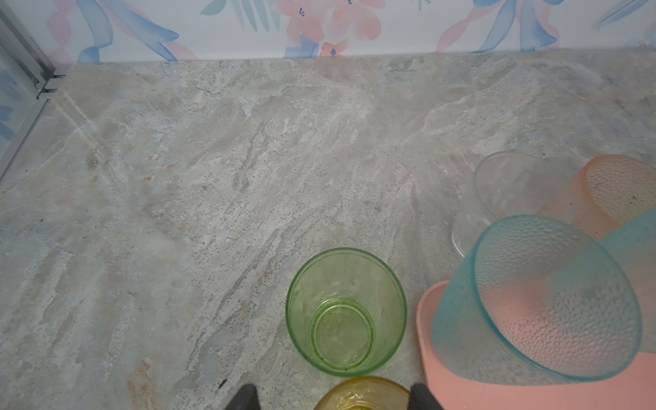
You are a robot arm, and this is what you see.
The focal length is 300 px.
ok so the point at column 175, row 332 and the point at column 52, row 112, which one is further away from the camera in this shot point at column 52, row 112
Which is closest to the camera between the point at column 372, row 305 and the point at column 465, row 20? point at column 372, row 305
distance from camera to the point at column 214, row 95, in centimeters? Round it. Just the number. 41
